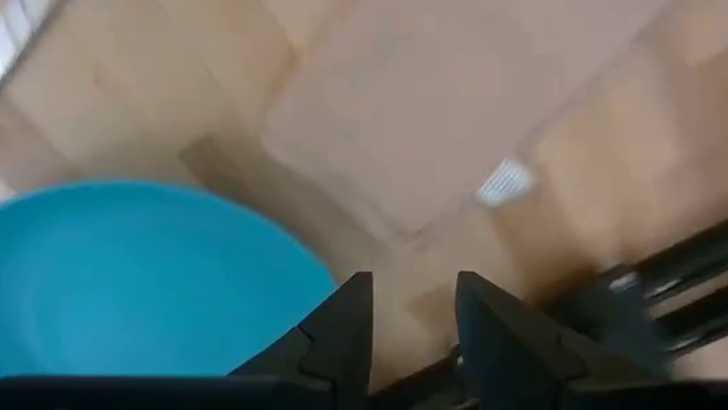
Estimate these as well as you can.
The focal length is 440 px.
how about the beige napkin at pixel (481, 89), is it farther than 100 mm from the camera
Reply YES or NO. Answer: YES
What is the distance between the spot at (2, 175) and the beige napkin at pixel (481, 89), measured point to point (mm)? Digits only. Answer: 266
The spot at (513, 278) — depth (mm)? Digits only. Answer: 274
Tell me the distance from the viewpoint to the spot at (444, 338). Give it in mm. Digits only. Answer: 295
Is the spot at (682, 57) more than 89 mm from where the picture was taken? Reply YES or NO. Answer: YES
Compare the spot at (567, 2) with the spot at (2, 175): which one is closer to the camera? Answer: spot at (567, 2)
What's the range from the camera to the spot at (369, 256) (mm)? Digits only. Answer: 269
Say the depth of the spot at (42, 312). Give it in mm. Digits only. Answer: 277
